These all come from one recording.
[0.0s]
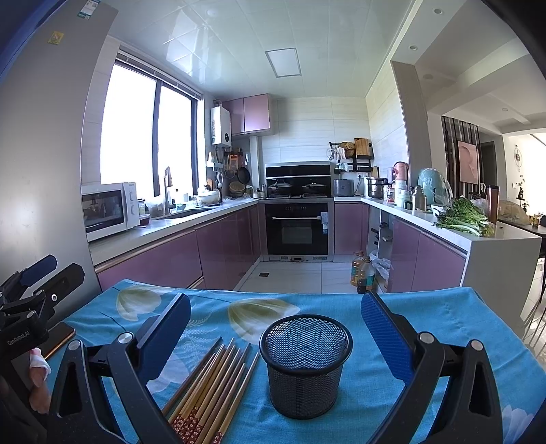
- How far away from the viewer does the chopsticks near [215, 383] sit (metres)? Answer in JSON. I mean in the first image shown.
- {"estimate_m": 0.22}
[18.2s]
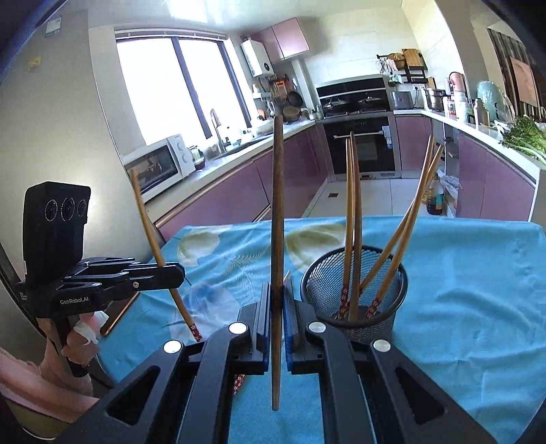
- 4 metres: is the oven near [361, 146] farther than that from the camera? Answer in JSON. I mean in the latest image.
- {"estimate": false}
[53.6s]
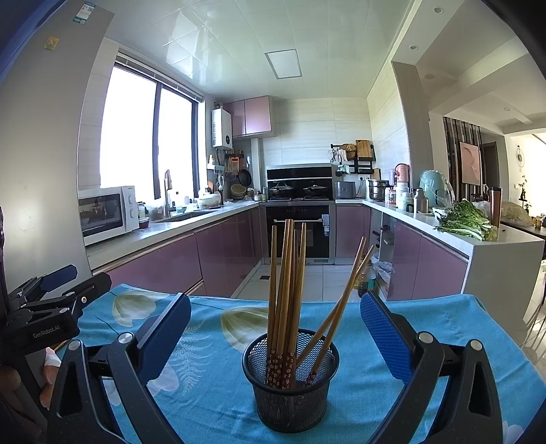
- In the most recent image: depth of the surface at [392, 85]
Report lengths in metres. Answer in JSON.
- {"estimate_m": 1.37}
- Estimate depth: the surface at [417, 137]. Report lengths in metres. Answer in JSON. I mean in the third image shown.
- {"estimate_m": 1.34}
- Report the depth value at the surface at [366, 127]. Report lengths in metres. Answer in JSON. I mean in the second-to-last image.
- {"estimate_m": 1.93}
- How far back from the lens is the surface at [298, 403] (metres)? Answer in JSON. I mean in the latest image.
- {"estimate_m": 0.14}
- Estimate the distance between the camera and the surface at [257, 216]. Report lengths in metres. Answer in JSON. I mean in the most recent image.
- {"estimate_m": 2.50}
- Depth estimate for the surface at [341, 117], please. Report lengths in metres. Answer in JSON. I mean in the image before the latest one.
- {"estimate_m": 2.00}
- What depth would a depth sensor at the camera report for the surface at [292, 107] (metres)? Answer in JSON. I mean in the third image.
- {"estimate_m": 2.61}
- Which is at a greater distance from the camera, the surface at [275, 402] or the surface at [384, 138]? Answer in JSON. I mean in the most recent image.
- {"estimate": "surface at [384, 138]"}
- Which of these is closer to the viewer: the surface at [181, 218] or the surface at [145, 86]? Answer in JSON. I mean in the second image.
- {"estimate": "surface at [181, 218]"}
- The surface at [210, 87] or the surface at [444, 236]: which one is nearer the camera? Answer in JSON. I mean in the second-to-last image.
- {"estimate": "surface at [444, 236]"}
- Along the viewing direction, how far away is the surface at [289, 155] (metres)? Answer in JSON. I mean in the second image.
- {"estimate_m": 1.67}
